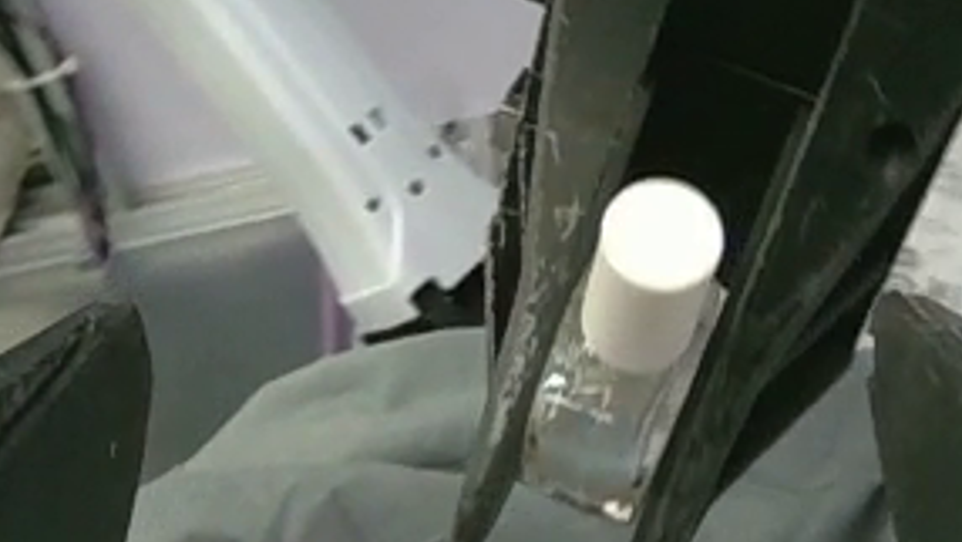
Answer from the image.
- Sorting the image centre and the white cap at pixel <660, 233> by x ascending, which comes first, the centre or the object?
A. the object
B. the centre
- B.
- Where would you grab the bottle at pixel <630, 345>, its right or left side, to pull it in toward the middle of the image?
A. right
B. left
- B.
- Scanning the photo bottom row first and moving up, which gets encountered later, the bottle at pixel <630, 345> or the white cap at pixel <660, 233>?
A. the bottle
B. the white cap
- B.
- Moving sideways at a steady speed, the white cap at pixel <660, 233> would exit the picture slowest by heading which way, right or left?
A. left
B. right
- A.
